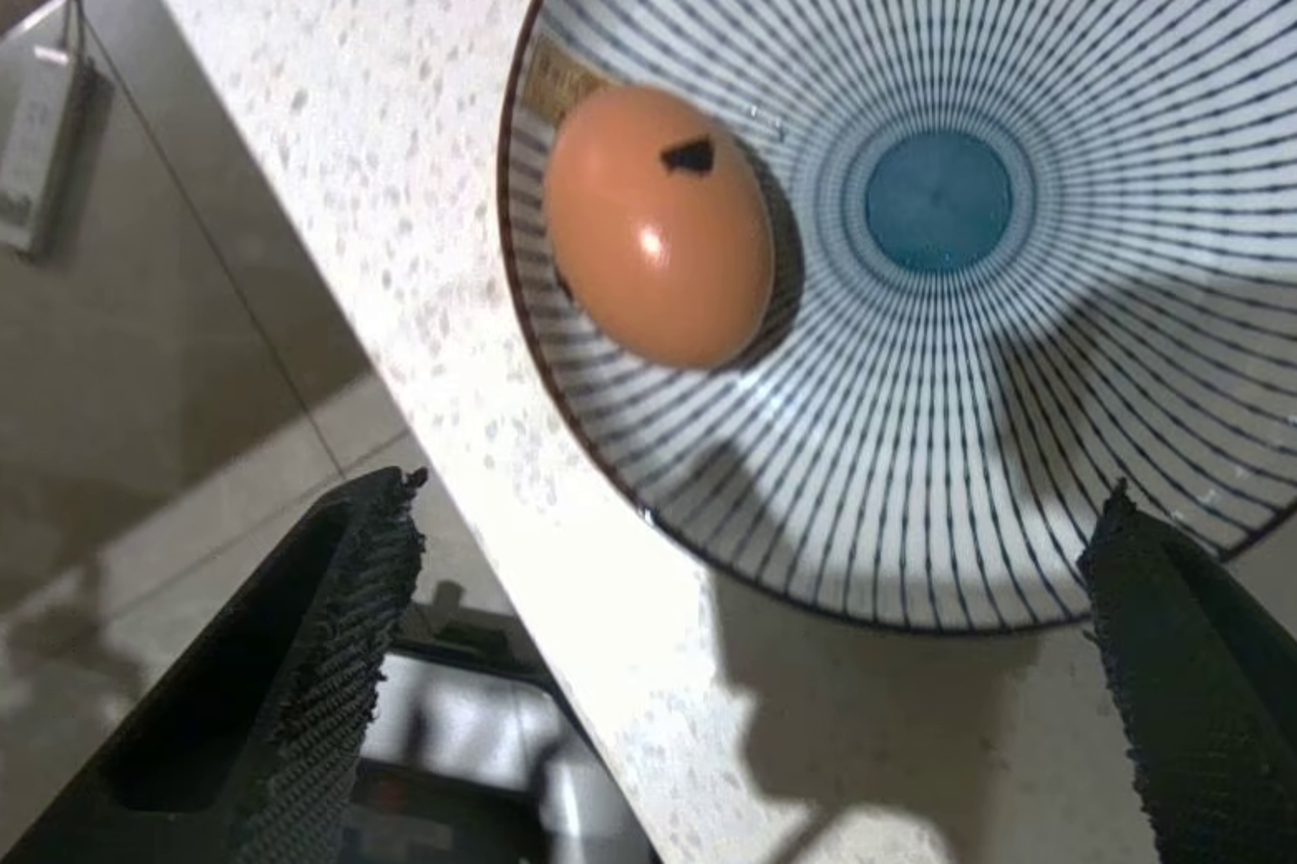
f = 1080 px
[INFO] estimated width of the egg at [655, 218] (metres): 0.041
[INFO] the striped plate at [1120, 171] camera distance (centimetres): 22.0
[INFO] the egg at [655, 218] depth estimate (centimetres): 19.7
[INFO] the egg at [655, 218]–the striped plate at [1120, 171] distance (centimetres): 10.0
